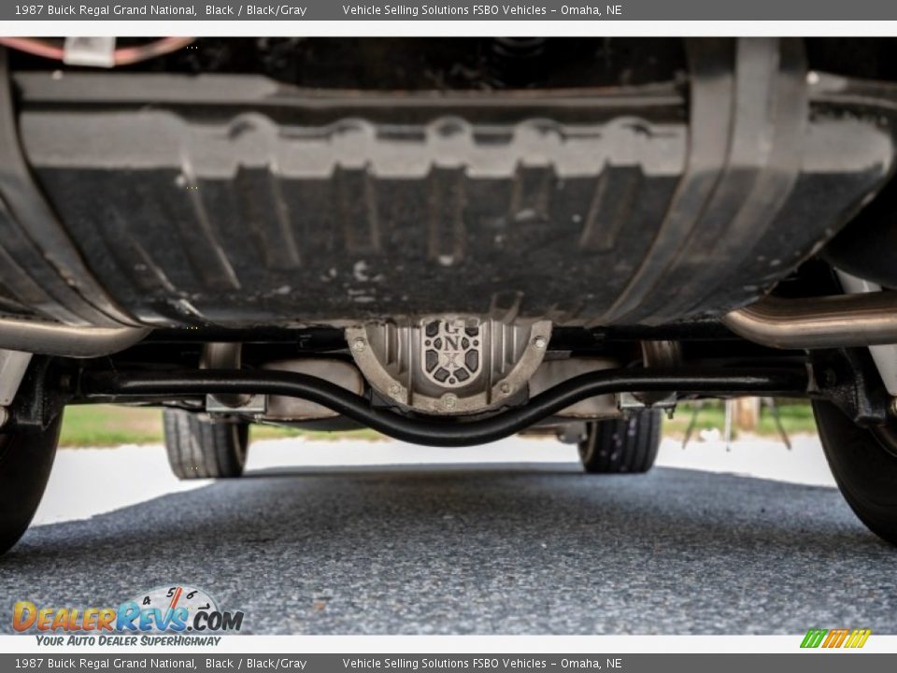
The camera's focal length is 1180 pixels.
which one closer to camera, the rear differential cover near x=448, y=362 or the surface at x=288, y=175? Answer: surface at x=288, y=175
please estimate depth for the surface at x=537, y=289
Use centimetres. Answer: 123.9
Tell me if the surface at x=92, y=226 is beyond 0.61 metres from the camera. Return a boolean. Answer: true
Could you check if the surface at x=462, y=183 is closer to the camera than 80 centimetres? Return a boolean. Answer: false
